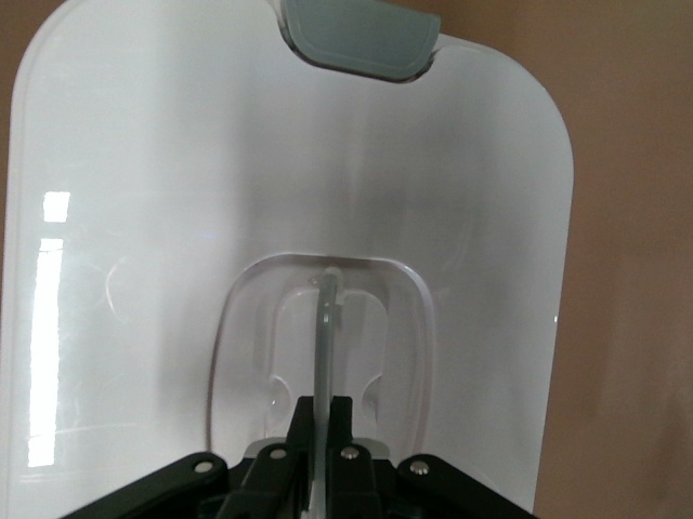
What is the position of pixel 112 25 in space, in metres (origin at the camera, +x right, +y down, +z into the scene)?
(-0.095, -0.095, 0.165)

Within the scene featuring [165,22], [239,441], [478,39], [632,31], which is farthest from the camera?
[632,31]

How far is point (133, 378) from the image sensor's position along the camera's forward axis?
7.12 inches

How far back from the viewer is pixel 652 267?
39.9 centimetres

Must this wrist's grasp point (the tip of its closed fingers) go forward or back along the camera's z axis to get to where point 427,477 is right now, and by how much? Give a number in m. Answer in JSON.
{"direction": "back", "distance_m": 0.060}

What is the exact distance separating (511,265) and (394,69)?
114mm

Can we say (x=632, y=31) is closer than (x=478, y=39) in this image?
No

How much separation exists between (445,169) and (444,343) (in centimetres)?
8.9

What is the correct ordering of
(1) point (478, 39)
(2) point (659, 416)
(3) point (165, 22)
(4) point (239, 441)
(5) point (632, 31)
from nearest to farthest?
(3) point (165, 22) → (4) point (239, 441) → (1) point (478, 39) → (5) point (632, 31) → (2) point (659, 416)

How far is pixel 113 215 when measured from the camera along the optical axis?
0.174m

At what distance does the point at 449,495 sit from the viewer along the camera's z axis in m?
0.098

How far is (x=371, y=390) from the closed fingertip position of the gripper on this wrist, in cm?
4.8

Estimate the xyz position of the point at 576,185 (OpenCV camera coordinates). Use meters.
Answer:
(0.199, -0.069, 0.365)

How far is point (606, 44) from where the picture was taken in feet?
1.176

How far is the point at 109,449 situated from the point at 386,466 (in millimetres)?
128

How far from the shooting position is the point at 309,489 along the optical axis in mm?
133

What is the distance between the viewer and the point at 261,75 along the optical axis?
0.613 ft

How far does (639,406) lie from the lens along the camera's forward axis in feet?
1.358

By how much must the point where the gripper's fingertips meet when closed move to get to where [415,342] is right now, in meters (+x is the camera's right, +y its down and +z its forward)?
(0.044, -0.022, 0.050)

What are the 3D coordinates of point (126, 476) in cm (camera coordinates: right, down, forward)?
(-9.6, 9.1, 17.8)

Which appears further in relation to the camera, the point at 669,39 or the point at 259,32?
the point at 669,39

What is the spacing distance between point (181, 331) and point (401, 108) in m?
0.147

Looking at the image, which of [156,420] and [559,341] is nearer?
[156,420]

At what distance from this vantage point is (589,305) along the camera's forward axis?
1.258 feet

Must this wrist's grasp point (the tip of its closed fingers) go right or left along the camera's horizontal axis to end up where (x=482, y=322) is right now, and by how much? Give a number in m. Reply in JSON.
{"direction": "right", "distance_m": 0.080}

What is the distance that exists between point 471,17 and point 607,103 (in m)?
0.147

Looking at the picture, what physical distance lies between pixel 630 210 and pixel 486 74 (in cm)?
26.4
